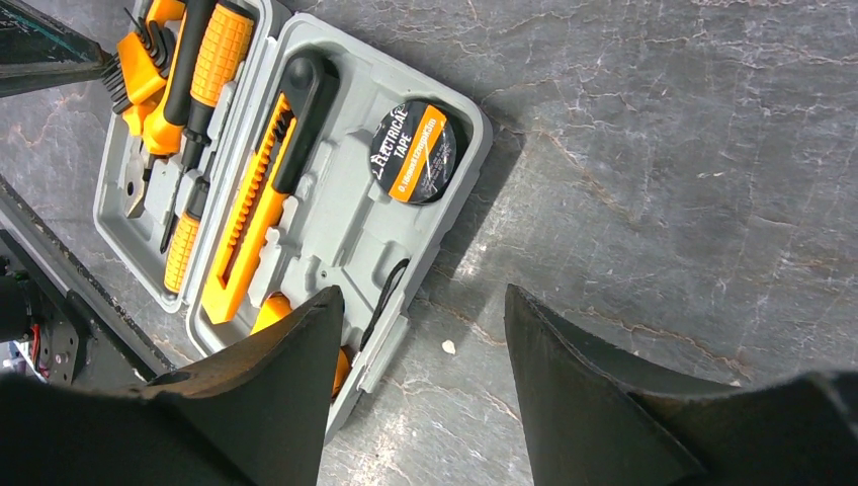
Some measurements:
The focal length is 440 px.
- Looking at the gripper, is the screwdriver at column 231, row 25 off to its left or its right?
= left
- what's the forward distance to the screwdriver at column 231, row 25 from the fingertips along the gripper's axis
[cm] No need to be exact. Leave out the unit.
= 15
